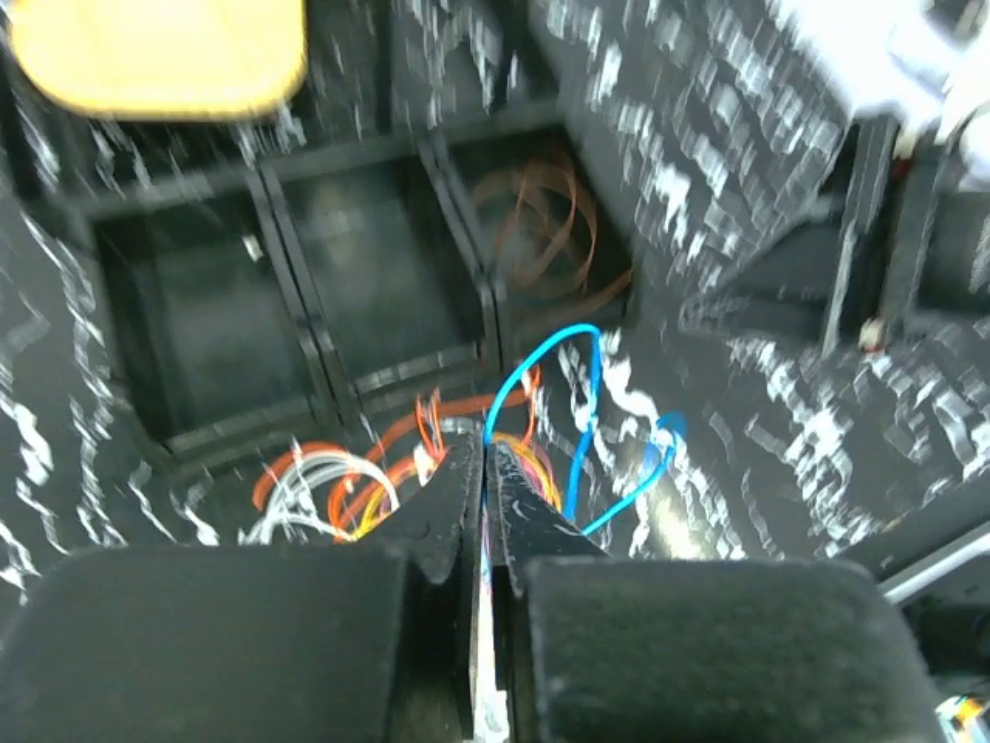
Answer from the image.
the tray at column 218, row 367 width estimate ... 11.2 centimetres
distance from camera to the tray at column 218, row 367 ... 43.9 centimetres
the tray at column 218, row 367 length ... 18.2 centimetres
